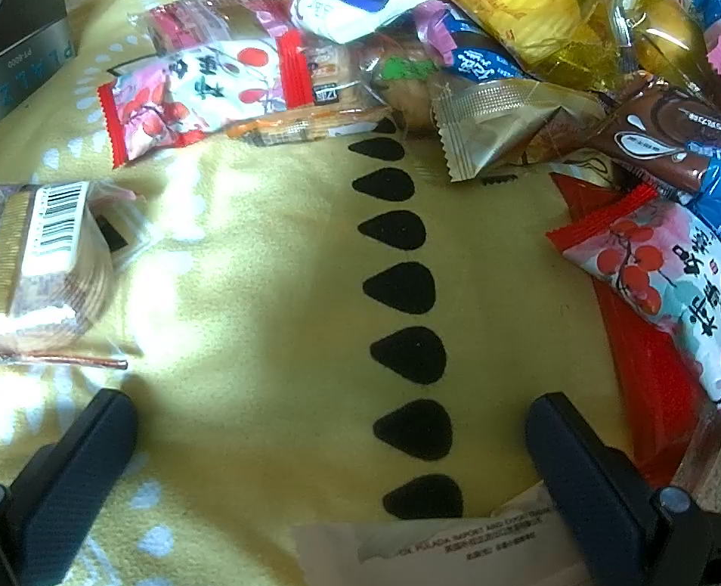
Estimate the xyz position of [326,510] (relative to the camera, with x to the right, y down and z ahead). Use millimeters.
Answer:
(-7, 48, 94)

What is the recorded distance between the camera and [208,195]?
13.4 cm

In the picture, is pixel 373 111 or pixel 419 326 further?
pixel 373 111

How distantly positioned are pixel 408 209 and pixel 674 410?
0.330ft

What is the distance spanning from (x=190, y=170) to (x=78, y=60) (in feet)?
0.39

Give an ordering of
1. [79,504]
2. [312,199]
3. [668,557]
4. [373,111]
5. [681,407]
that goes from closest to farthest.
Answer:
1. [668,557]
2. [79,504]
3. [681,407]
4. [312,199]
5. [373,111]

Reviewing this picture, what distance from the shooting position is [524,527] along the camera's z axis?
8.6 centimetres

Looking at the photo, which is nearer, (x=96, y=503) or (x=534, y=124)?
(x=96, y=503)

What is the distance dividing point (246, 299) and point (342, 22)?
4.95 inches

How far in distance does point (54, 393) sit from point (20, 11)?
179mm

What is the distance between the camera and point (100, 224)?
4.93 inches

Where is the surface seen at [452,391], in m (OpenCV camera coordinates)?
(0.023, 0.025, 0.113)

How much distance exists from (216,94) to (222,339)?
0.332ft

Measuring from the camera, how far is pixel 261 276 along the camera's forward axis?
11.9 centimetres

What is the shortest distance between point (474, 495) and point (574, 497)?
1.03 inches

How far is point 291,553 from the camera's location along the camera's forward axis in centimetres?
8.7

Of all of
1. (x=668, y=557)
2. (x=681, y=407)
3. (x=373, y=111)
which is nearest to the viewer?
(x=668, y=557)

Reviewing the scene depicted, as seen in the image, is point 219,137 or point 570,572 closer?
point 570,572

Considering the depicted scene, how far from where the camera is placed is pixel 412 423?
0.11 m

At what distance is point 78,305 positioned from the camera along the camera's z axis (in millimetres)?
106

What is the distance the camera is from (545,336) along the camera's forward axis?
0.401 ft

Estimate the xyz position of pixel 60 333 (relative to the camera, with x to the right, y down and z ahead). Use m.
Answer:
(-0.078, 0.011, 0.102)

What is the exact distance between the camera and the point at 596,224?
0.431ft
